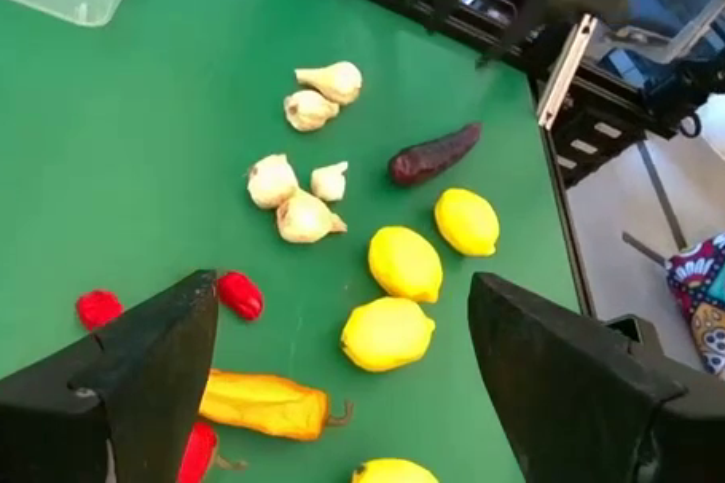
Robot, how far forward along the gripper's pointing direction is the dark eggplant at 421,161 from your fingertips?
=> 37.1 centimetres
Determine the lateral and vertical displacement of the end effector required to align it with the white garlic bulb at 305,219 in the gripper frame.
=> left 0.8 centimetres, then down 9.5 centimetres
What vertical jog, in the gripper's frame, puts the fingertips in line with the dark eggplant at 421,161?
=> down 7.4 centimetres
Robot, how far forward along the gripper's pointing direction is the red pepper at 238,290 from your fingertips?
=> 22.5 centimetres
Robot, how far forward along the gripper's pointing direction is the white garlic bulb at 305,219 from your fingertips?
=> 27.9 centimetres
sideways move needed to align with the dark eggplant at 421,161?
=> right 10.1 centimetres
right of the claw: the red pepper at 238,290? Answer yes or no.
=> no
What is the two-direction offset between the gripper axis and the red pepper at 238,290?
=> left 5.5 centimetres, then down 12.8 centimetres
